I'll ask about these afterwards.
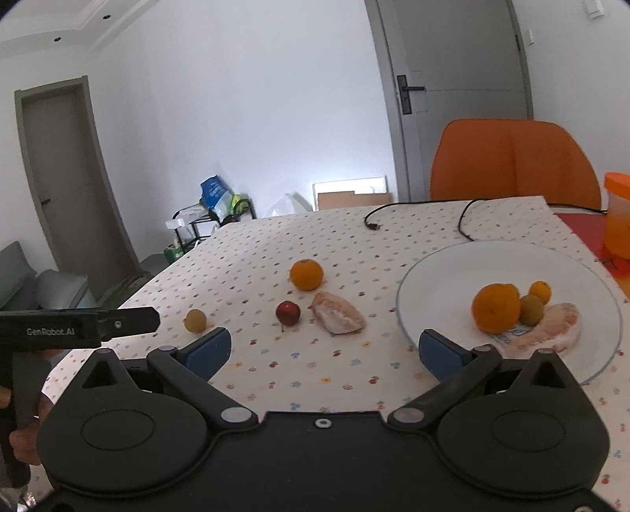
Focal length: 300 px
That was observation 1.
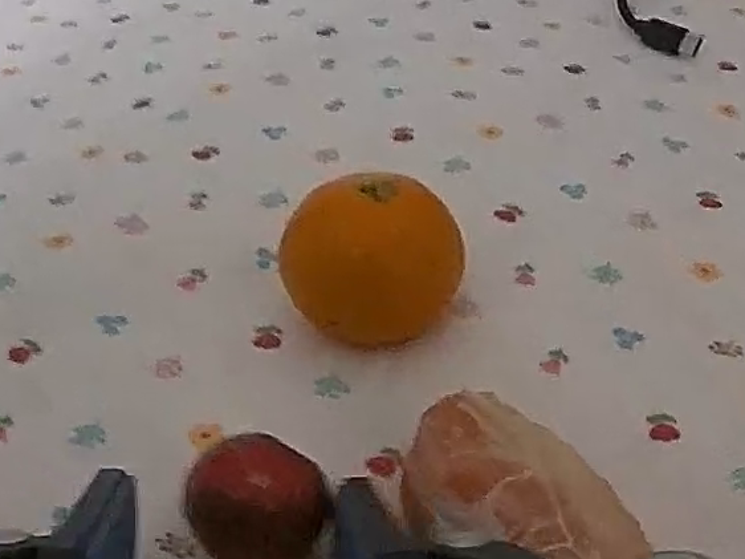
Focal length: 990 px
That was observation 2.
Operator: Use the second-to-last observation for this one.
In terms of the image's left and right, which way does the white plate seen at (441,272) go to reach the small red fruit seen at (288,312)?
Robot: left
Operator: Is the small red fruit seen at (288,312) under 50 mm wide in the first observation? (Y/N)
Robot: Y
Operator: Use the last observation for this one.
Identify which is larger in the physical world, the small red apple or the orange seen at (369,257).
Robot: orange
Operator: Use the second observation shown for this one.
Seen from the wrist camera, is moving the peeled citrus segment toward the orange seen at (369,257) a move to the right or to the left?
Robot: left
